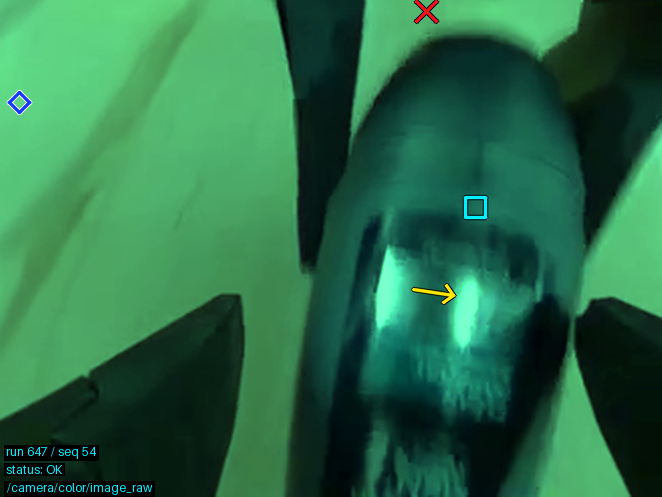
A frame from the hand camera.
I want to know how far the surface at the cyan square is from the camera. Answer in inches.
4.2
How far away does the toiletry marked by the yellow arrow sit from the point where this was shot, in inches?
4.1
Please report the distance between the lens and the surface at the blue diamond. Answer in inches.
7.2
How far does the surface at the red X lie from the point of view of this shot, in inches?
11.4
